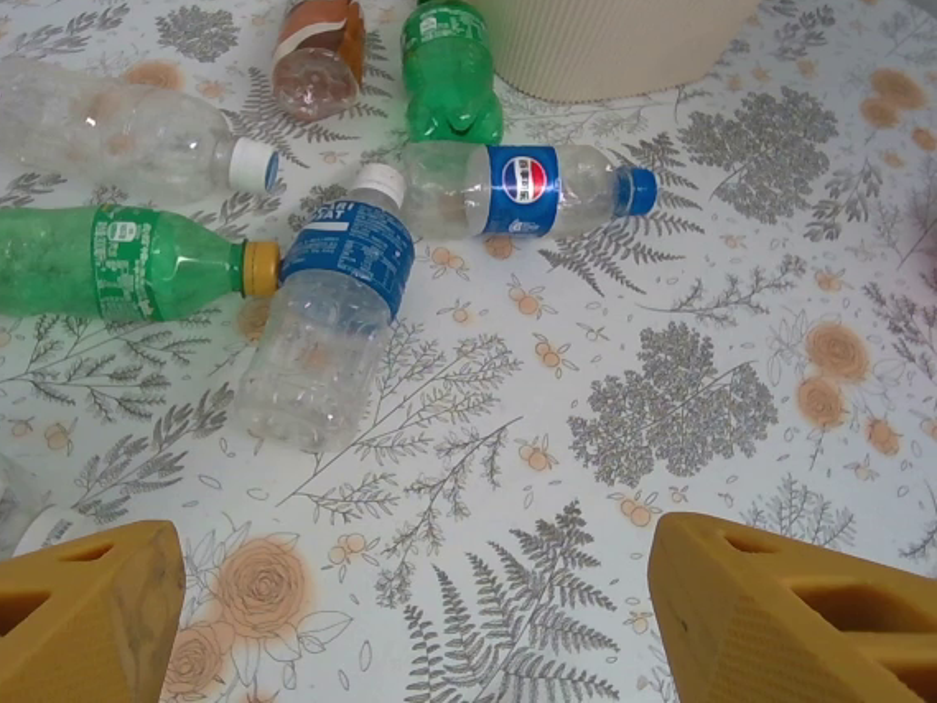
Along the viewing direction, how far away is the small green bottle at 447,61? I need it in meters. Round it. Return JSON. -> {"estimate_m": 0.41}
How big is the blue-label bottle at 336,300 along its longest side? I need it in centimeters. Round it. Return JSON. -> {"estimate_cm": 16}
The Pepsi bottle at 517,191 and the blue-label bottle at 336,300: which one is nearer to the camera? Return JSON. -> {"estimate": "blue-label bottle"}
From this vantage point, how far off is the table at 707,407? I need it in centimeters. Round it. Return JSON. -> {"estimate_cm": 37}
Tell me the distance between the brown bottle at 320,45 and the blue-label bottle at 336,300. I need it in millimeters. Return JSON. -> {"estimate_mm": 176}
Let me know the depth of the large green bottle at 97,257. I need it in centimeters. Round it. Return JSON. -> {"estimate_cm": 32}
